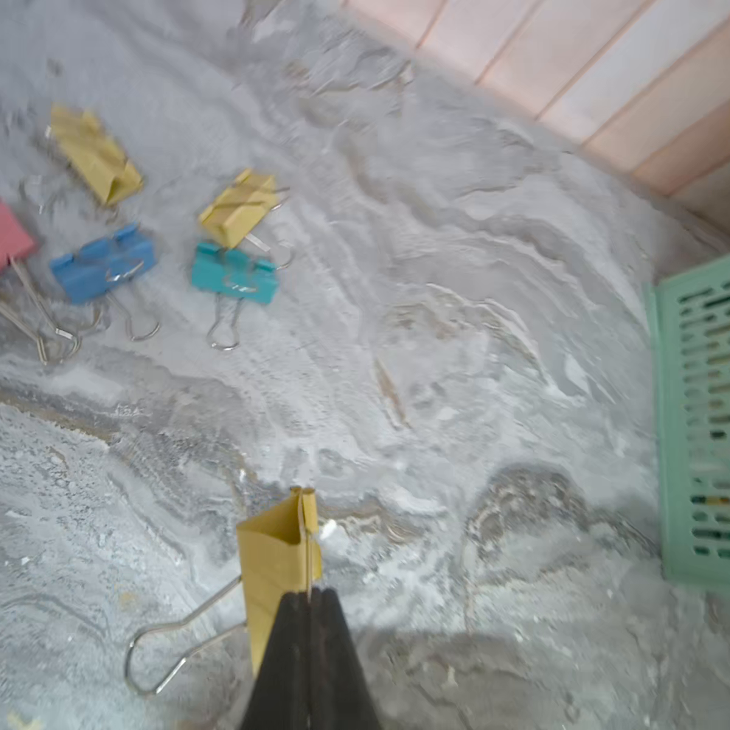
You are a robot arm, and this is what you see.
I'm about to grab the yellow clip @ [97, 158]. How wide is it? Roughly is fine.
1 in
